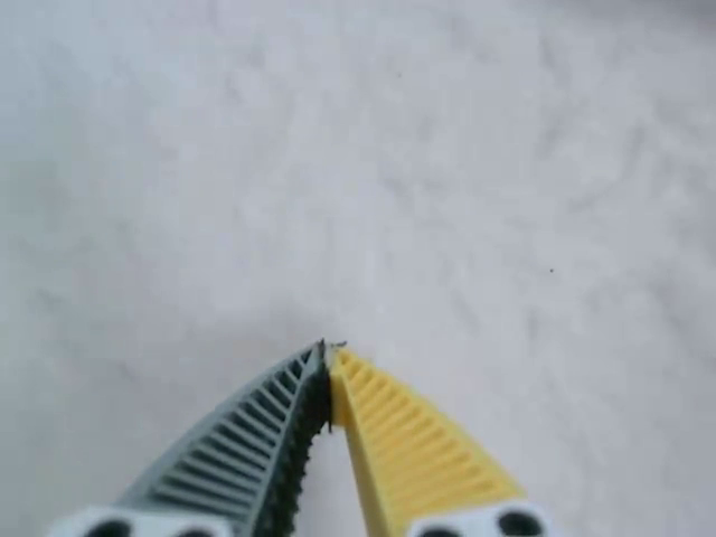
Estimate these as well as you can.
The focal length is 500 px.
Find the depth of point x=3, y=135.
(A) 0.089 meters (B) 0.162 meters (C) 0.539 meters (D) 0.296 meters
B

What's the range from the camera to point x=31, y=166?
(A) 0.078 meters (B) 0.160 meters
B

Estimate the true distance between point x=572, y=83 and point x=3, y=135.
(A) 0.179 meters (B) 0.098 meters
A

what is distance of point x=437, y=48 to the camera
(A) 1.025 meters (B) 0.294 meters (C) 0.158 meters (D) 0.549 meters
C

